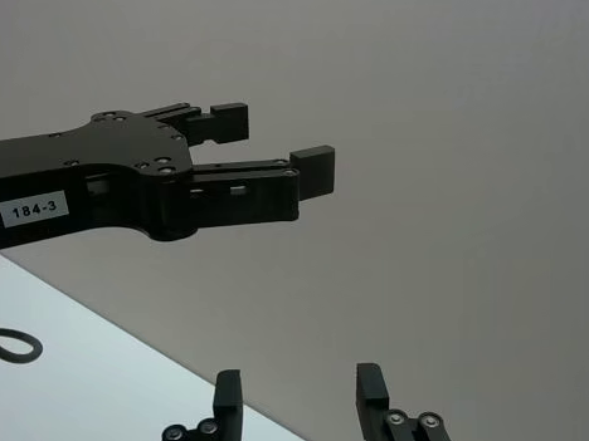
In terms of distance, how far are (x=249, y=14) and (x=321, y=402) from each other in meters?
0.352

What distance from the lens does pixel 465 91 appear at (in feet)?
1.161

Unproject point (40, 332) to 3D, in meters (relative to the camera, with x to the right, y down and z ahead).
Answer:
(-0.277, 0.123, 0.531)

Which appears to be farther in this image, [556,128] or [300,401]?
[300,401]

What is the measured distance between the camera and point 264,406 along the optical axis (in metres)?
0.488

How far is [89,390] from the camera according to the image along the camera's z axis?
0.473m

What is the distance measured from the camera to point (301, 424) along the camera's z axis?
0.470 meters

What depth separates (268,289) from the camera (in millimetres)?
464

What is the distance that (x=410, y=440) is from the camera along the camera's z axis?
0.127 metres

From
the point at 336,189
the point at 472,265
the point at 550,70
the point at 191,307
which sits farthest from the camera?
the point at 191,307

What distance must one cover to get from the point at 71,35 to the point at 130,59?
0.088m

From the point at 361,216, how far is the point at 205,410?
0.247 metres

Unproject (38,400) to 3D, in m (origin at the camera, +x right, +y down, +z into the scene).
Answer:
(-0.239, 0.169, 0.451)

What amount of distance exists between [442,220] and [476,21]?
5.53 inches

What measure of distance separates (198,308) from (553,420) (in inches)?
13.04

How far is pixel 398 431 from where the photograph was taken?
0.131m

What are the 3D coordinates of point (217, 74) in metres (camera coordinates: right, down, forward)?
(-0.070, -0.131, 0.451)

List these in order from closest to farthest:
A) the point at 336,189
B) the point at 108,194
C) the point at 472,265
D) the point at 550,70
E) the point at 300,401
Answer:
the point at 108,194 → the point at 550,70 → the point at 472,265 → the point at 336,189 → the point at 300,401

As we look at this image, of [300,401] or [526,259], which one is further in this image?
[300,401]

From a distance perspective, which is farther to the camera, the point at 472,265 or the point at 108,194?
the point at 472,265

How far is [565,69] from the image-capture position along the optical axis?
12.67 inches

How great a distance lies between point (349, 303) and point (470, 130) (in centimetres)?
17.1

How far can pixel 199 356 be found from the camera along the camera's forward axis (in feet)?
1.700
